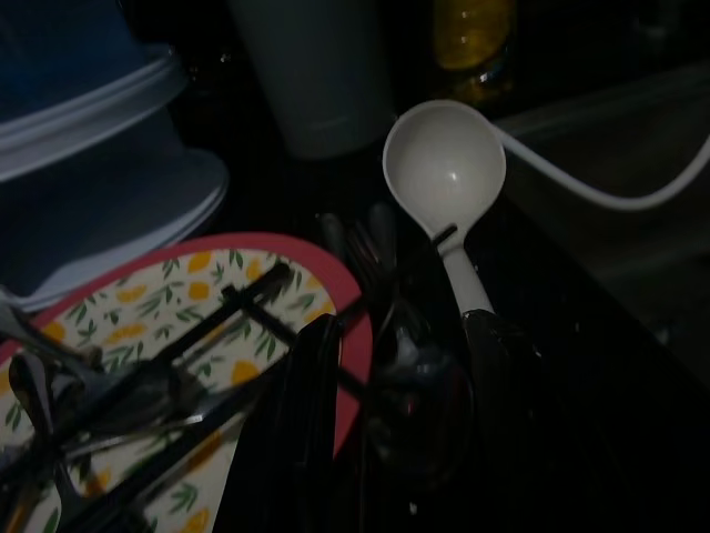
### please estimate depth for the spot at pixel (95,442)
183 mm

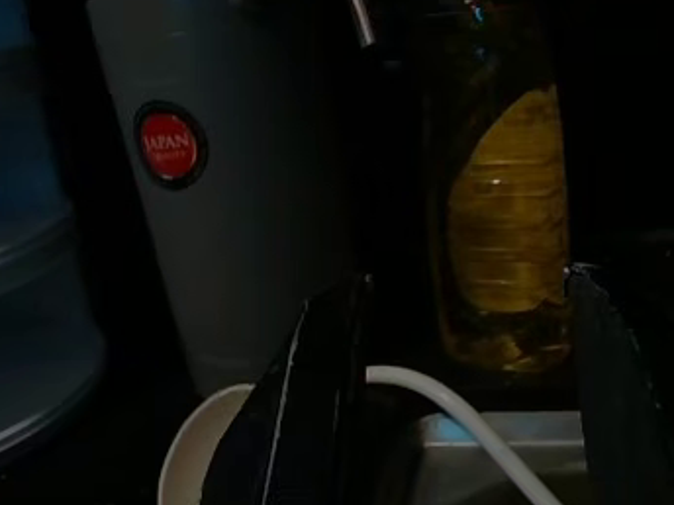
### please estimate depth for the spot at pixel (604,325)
95 mm

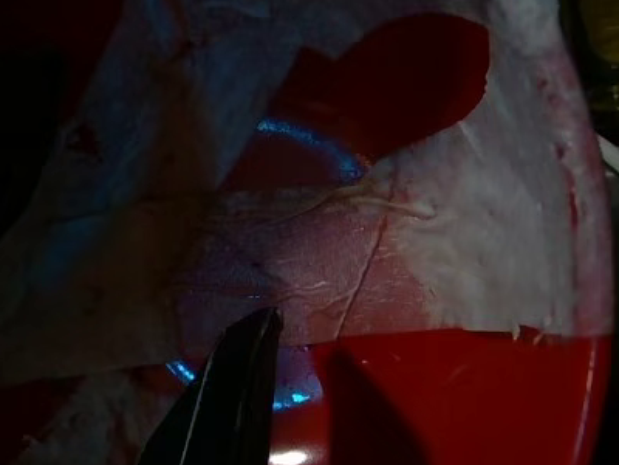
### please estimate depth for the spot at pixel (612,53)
390 mm

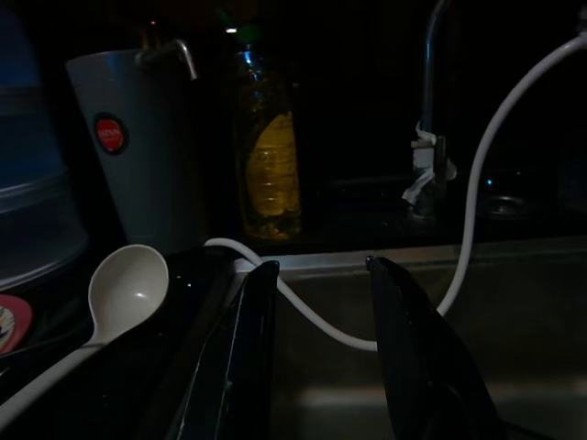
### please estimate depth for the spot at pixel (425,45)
407 mm

